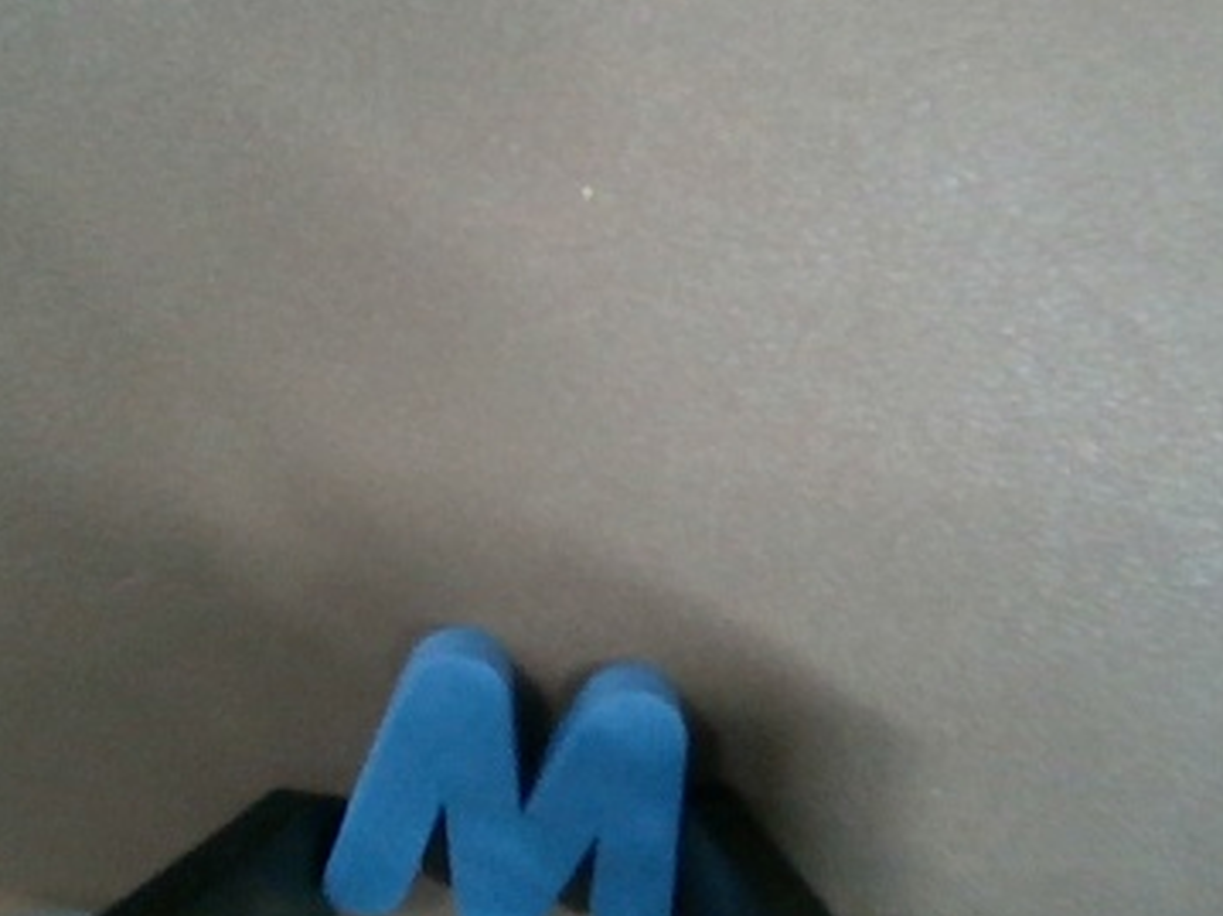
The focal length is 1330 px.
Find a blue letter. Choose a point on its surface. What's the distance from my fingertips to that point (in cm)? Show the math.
Where the fingertips would meet: pixel (503, 877), depth ≈ 16.4 cm
Blue letter: pixel (444, 754), depth ≈ 13.3 cm
Ahead = object depth − fingertip depth = 13.3 − 16.4 = -3.1 cm
Right of the fingertips ≈ -0.4 cm
Down from the fingertips ≈ -2.5 cm
Straight-line distance = √(ahead² + right² + down²) = √((-3.1)² + (-0.4)² + (-2.5)²) = 4.0 cm
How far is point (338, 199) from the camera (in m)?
0.135
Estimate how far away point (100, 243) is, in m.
0.135
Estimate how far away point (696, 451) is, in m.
0.141
